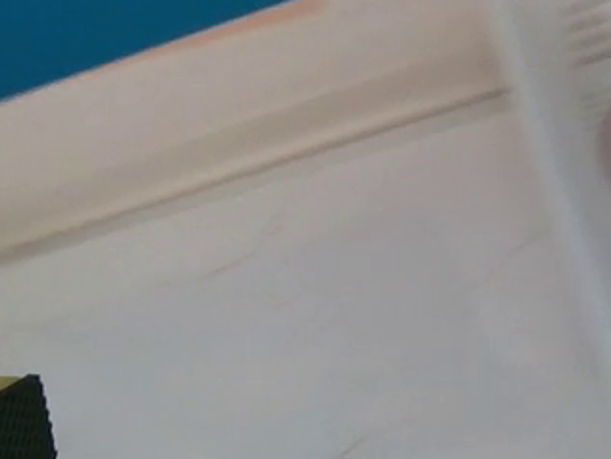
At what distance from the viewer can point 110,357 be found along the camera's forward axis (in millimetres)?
558

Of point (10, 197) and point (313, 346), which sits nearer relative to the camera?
point (313, 346)

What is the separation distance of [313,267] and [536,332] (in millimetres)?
163

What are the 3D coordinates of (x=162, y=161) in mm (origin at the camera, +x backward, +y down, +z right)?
(-617, -56, -112)

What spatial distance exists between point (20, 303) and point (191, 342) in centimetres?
17.0

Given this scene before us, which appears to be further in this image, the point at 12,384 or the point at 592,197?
the point at 592,197

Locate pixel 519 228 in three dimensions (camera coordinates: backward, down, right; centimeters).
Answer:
(-48.2, -0.1, 13.9)

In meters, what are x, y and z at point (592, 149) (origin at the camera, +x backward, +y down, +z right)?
(-0.483, -0.053, 0.191)

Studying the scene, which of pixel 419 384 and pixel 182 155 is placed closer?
pixel 419 384

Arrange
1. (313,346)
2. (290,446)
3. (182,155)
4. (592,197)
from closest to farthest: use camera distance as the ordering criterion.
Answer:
(592,197) → (290,446) → (313,346) → (182,155)

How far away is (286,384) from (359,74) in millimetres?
226

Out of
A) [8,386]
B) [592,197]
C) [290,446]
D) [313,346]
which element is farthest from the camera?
[313,346]

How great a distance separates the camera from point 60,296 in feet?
2.010

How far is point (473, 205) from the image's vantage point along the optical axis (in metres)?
0.506

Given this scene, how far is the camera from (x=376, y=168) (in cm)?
56.0

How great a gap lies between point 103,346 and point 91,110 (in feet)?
0.557

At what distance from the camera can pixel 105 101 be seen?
565mm

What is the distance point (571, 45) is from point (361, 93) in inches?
6.29

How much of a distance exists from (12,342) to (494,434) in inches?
14.63

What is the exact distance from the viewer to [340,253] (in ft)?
1.736

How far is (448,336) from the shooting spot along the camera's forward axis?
18.16 inches

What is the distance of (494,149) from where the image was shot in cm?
52.5

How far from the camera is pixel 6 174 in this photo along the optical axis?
621 millimetres
